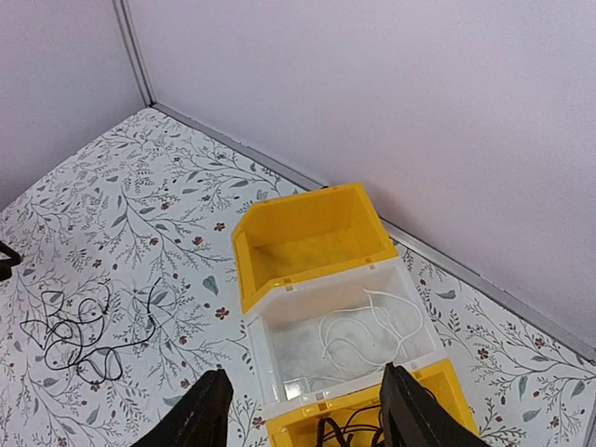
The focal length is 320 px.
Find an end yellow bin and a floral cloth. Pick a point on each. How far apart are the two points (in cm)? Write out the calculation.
End yellow bin: at (326, 232), depth ≈ 44.4 cm
Floral cloth: at (121, 233), depth ≈ 47.1 cm
Gap in the image plane ≈ 33.3 cm
Depth gap = 47.1 − 44.4 = 2.7 cm
Total distance = √(gap in the image plane² + depth gap²) = √(33.3² + 2.7²) = 33.4 cm
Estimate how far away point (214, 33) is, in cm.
46.7
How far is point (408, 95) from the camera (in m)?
0.324
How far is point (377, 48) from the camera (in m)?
0.311
